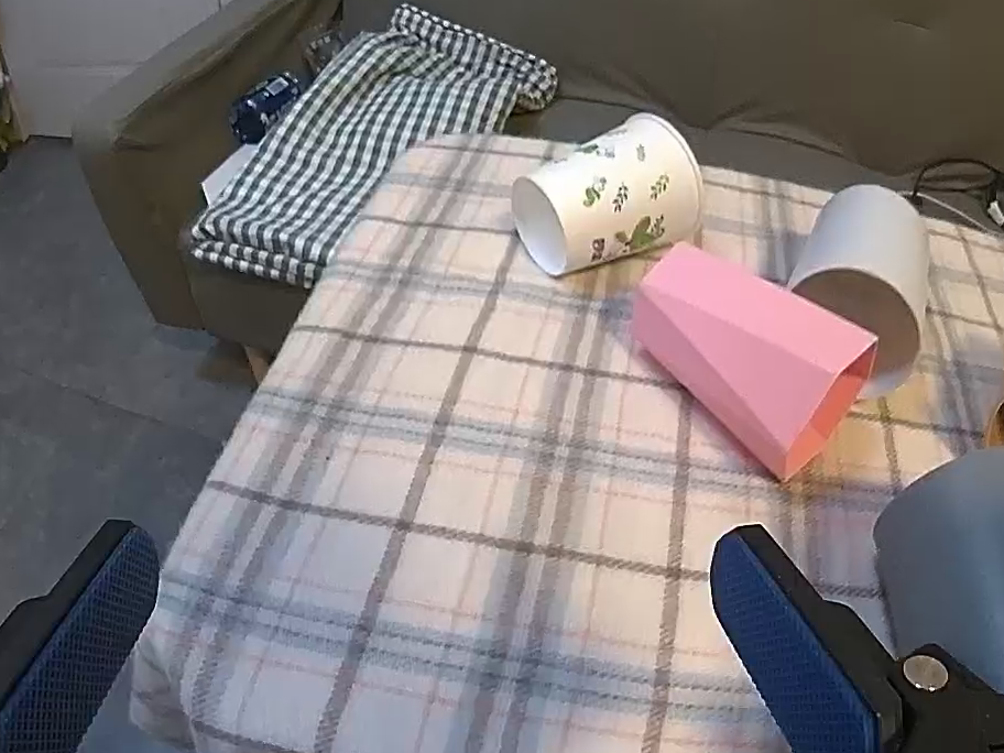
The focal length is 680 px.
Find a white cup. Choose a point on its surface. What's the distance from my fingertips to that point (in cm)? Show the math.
Where the fingertips would meet: at (431, 513), depth ~ 13.1 cm
White cup: at (624, 191), depth ~ 31.1 cm
Ahead = object depth - fingertip depth = 31.1 - 13.1 = 18.0 cm
Right of the fingertips ~ 9.2 cm
Down from the fingertips ~ -10.5 cm
Total distance = sqrt(ahead**2 + right**2 + down**2) = sqrt(18.0**2 + 9.2**2 + (-10.5)**2) = 22.8 cm
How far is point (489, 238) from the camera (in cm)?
36.7
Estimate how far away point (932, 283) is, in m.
0.34
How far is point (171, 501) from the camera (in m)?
0.85
